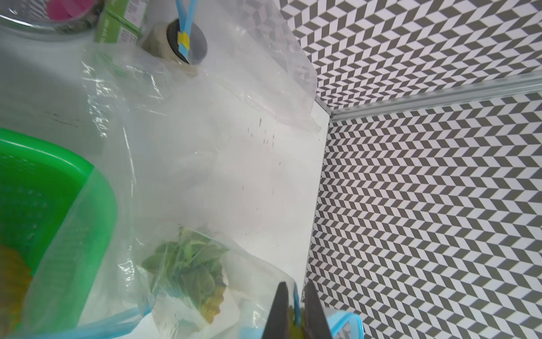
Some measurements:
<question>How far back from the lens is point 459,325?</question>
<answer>About 18.3 in</answer>
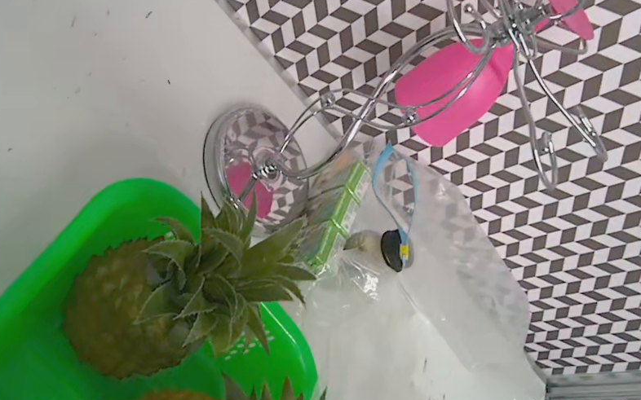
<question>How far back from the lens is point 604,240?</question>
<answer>About 32.2 in</answer>
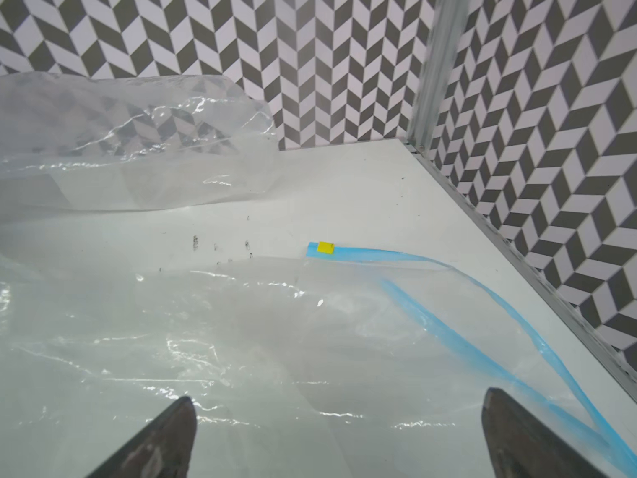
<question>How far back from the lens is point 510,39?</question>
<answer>About 13.3 in</answer>
